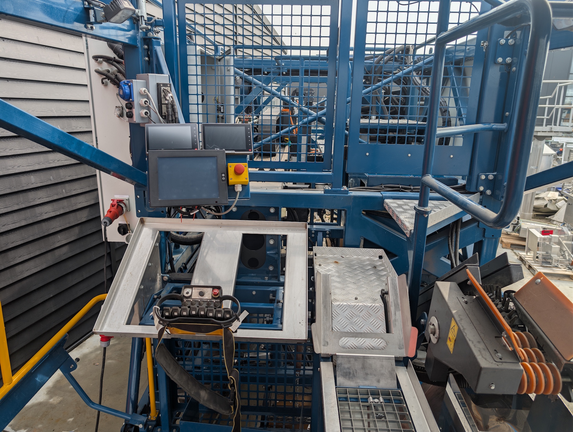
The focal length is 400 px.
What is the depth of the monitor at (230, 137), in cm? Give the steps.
Edge pixels: (202, 138), (252, 138)
Actual size ≈ 19.2 cm
Apparent size = 252 - 202 = 50 px
Depth = focal length * actual size / apparent size = 400 * 19.2 / 50 = 153.6 cm
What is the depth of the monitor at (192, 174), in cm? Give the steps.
Edge pixels: (148, 179), (227, 179)
Actual size ≈ 29.0 cm
Apparent size = 227 - 148 = 79 px
Depth = focal length * actual size / apparent size = 400 * 29.0 / 79 = 146.8 cm
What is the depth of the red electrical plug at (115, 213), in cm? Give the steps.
Edge pixels: (121, 199), (108, 226)
Actual size ≈ 13.9 cm
Apparent size = sqrt((121 - 108)^2 + (226 - 199)^2) = 30 px
Depth = focal length * actual size / apparent size = 400 * 13.9 / 30 = 185.3 cm
